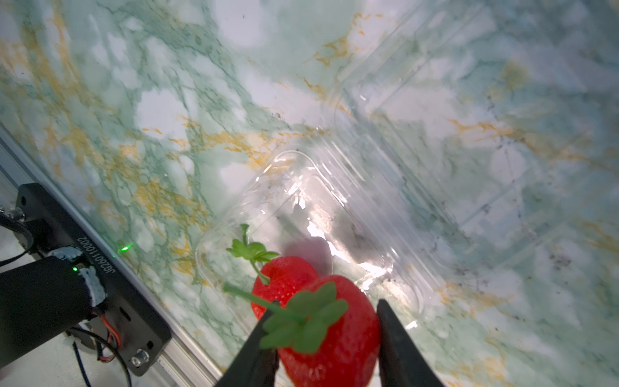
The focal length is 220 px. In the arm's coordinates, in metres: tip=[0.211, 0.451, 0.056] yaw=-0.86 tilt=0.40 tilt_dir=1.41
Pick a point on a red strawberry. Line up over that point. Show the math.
Red strawberry: pixel (330, 332)
Where the gripper would land: (322, 312)
Gap right in the image: about 0.009 m
Gap up in the image: about 0.013 m (as if seen from straight overhead; perspective puts the point's pixel below the landing spot)
Image right, in the arm's axes = (cos(yaw), sin(yaw)) = (cos(-0.86), sin(-0.86)) = (0.652, -0.758)
Image up, in the arm's axes = (-sin(yaw), cos(yaw)) = (0.758, 0.652)
Move = gap right * image right + gap up * image up = 0.009 * (0.652, -0.758) + 0.013 * (0.758, 0.652) = (0.016, 0.002) m
Goal = tip + move = (0.211, 0.451) + (0.016, 0.002) = (0.227, 0.453) m
Distance to move = sqrt(0.016^2 + 0.002^2) = 0.016 m
Lined up to begin with (within 0.02 m)? 0.016 < 0.02, so yes
